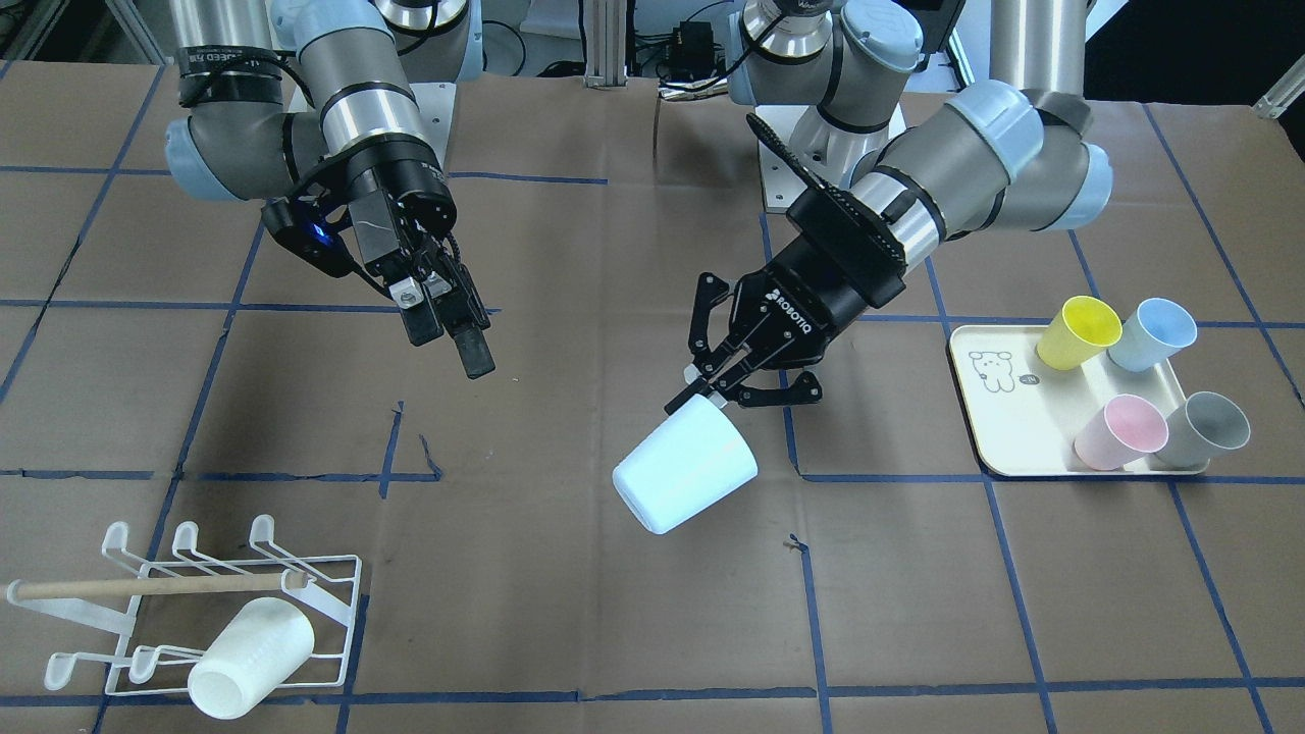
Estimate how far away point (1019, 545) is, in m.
0.834
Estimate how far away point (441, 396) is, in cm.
90.0
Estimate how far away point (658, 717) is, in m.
0.722
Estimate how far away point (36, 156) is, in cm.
106.1
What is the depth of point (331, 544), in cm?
79.8
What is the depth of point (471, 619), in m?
0.766
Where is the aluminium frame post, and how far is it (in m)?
(605, 20), 1.092 m
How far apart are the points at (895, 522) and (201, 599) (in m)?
0.779
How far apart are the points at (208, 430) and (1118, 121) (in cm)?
147.4
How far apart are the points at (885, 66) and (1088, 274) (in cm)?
43.6
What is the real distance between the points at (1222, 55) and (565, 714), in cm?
238.6
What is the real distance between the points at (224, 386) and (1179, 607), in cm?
116.7
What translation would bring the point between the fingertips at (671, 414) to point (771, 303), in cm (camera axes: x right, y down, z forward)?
7.3, -8.1, -0.7
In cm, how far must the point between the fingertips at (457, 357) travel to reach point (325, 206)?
16.7
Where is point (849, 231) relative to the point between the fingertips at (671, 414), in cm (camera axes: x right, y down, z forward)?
10.9, -11.8, -8.4
